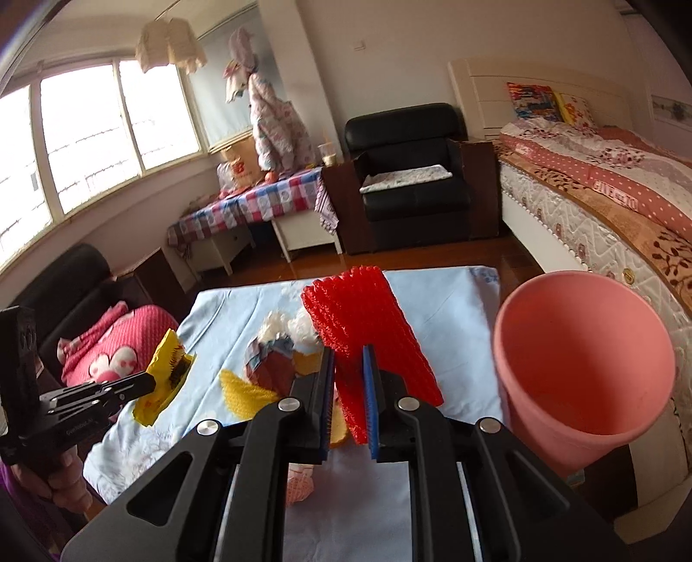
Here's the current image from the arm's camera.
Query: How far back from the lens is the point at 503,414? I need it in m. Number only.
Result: 0.17
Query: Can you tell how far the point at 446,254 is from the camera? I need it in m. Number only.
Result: 1.32
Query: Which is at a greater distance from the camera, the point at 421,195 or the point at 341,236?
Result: point at 341,236
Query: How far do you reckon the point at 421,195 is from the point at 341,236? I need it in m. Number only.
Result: 0.51
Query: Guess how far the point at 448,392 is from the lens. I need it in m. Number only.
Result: 0.22
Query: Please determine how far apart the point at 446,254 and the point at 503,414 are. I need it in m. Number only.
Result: 1.25
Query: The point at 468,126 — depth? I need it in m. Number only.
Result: 1.47
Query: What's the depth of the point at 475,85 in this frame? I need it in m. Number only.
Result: 1.29
